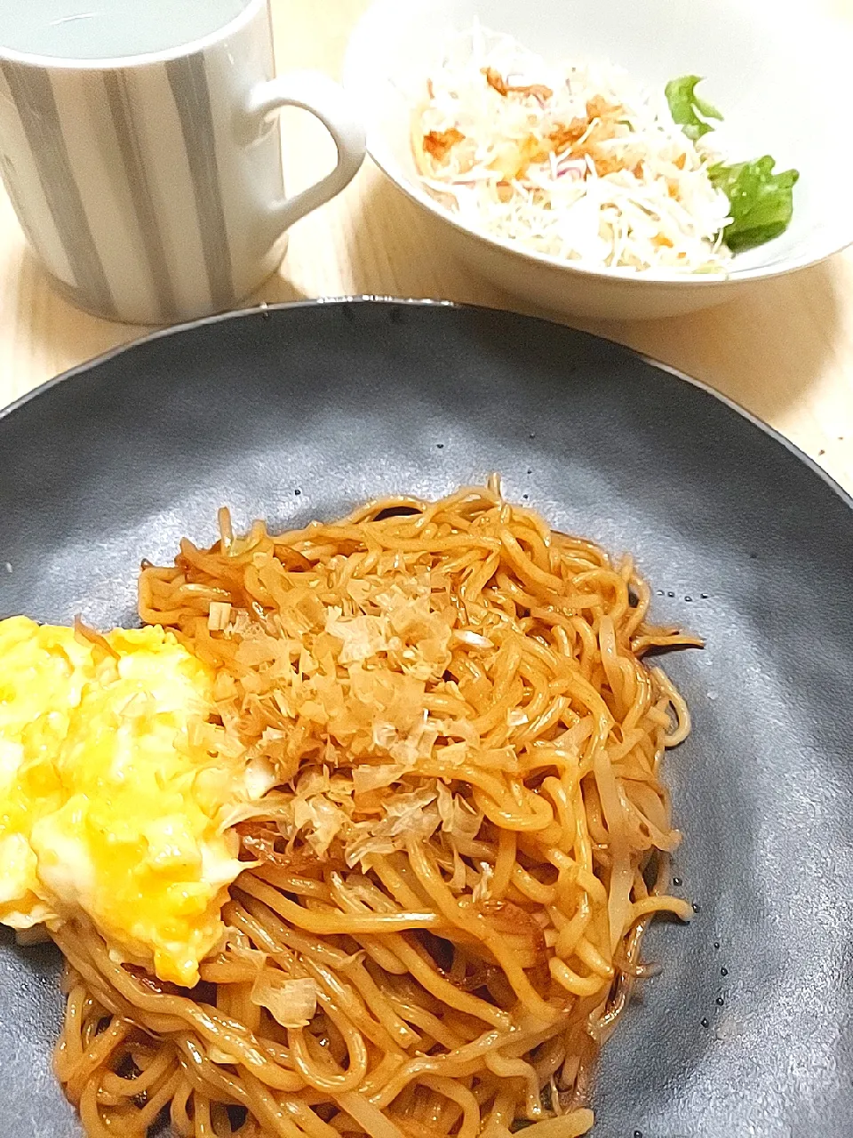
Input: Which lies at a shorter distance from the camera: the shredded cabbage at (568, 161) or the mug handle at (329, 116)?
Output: the mug handle
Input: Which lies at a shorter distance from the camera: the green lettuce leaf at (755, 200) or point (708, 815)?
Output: point (708, 815)
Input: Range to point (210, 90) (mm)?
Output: 432 millimetres
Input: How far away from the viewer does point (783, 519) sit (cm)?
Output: 44.8 centimetres
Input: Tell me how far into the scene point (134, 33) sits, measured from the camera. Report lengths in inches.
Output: 17.8 inches
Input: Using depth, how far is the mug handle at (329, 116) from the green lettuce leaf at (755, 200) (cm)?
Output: 14.8 centimetres
